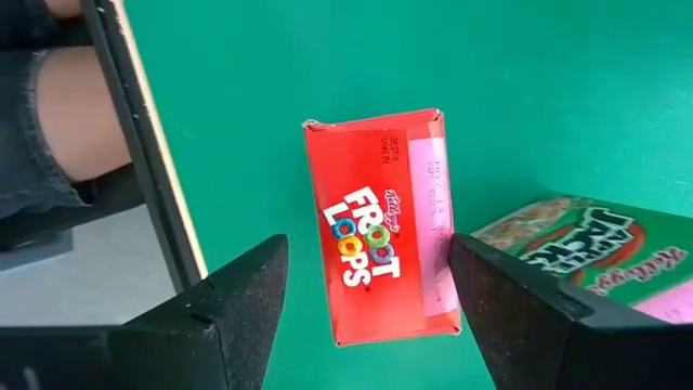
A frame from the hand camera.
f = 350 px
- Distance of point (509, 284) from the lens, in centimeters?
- The depth is 7.5 centimeters.
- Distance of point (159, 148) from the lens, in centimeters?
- The depth is 22.7 centimeters.
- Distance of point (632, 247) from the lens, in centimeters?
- The depth is 13.3 centimeters.
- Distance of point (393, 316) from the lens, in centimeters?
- The depth is 10.7 centimeters.
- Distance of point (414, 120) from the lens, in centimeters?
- The depth is 10.0 centimeters.
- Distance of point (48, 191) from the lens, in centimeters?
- The depth is 44.3 centimeters.
